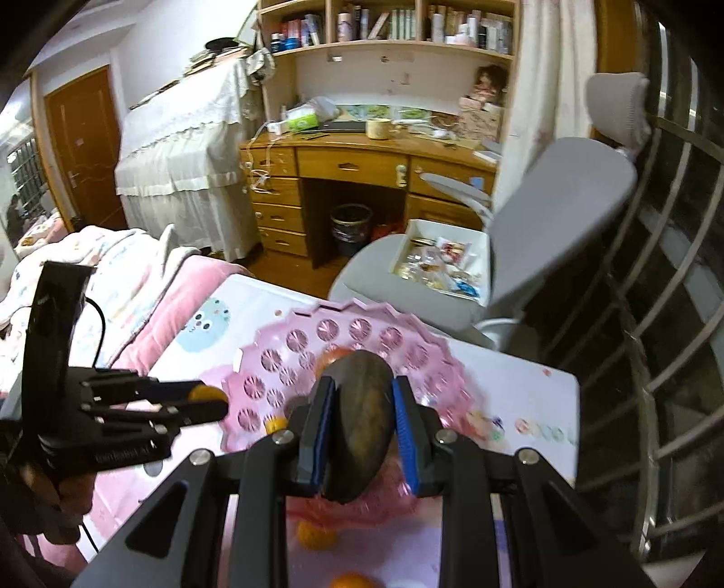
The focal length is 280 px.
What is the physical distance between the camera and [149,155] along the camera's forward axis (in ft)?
3.932

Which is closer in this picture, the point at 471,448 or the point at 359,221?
the point at 471,448

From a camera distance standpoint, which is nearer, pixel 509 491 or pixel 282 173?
pixel 509 491

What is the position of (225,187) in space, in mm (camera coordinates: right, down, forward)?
(-733, -662, 1240)

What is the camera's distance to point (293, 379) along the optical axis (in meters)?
0.347

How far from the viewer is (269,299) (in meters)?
0.471

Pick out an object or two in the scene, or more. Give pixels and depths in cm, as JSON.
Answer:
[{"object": "blackened banana", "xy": [362, 421], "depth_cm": 10.3}, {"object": "bowl", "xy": [290, 344], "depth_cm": 35.4}]

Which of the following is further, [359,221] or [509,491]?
[359,221]

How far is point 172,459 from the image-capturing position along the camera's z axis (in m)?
0.274

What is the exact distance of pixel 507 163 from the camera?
2.172 ft

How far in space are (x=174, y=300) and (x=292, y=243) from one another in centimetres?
86.3

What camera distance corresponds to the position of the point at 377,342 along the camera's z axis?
0.365 m

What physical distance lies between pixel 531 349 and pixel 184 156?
6.010 ft

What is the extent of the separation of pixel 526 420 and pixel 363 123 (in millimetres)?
1402

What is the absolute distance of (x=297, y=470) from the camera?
0.069m

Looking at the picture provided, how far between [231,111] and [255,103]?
0.463ft

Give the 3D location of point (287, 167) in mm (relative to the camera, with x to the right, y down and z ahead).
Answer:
(-340, -650, 1096)

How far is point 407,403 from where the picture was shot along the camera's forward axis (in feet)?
0.330
